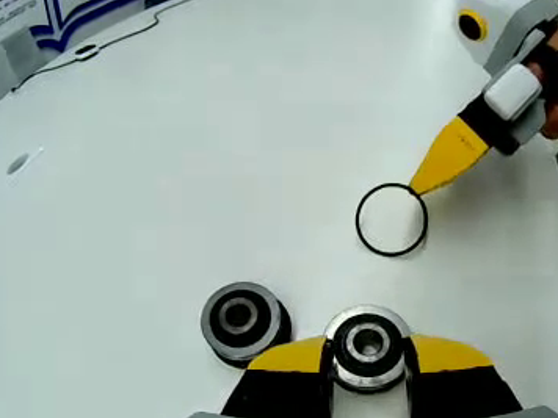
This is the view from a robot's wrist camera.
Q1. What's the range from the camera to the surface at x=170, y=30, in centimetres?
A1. 65.6 cm

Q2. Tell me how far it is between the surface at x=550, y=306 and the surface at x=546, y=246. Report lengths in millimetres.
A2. 46 mm

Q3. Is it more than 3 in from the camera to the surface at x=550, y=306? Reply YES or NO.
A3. YES

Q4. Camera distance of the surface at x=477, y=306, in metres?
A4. 0.153 m

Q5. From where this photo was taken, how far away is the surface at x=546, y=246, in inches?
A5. 6.5 in

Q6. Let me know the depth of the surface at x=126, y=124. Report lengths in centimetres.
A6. 35.7 cm

